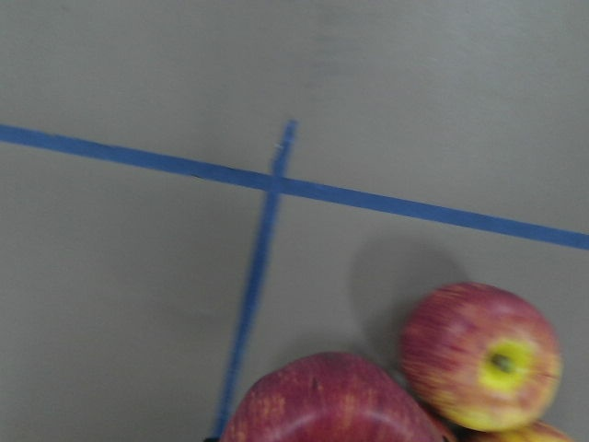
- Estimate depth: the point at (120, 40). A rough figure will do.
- 26 centimetres
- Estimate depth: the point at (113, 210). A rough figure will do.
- 26 centimetres
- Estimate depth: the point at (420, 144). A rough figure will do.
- 27 centimetres
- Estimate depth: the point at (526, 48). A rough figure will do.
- 27 centimetres
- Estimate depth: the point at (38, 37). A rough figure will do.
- 26 centimetres
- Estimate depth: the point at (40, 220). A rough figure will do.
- 26 centimetres
